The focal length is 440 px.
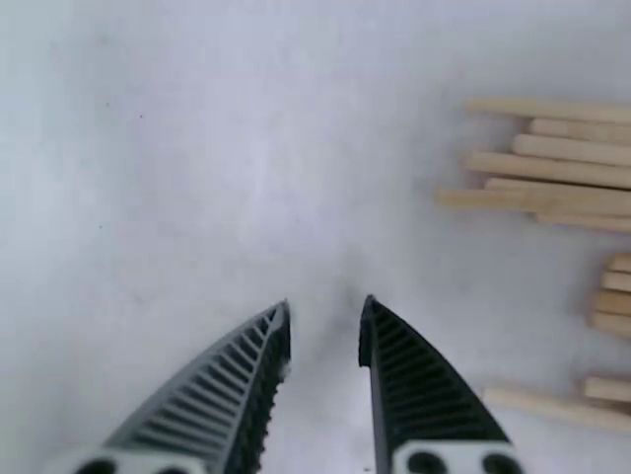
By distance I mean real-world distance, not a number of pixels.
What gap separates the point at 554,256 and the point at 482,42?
0.232 ft

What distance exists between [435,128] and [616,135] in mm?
51

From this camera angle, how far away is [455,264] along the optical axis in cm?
14.4

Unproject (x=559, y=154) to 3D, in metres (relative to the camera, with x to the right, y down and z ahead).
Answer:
(0.072, -0.025, 0.132)

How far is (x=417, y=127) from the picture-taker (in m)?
0.147

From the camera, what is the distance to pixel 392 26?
148 mm

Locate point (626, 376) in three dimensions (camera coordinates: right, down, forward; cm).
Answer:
(9.2, 4.1, 13.2)

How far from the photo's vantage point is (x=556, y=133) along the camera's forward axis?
13.2 centimetres

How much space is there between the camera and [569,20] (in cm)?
13.7

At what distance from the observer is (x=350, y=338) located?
0.499 ft

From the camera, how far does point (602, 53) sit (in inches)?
5.30

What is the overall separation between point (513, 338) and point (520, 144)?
60 millimetres

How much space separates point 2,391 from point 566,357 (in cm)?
21.4

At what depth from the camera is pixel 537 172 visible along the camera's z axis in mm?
133

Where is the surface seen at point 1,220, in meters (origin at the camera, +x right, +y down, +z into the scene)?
(-0.129, -0.008, 0.182)

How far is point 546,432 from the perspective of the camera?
13.8 centimetres

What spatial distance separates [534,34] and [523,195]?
5.1cm
